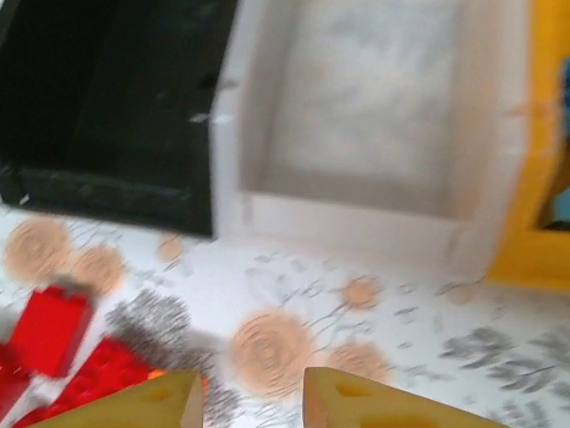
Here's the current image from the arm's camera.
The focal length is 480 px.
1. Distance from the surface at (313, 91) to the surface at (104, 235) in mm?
147mm.
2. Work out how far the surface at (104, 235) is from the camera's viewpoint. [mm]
266mm.
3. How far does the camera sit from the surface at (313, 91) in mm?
282mm.
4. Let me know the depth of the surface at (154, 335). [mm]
246mm.
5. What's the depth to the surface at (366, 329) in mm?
241mm.
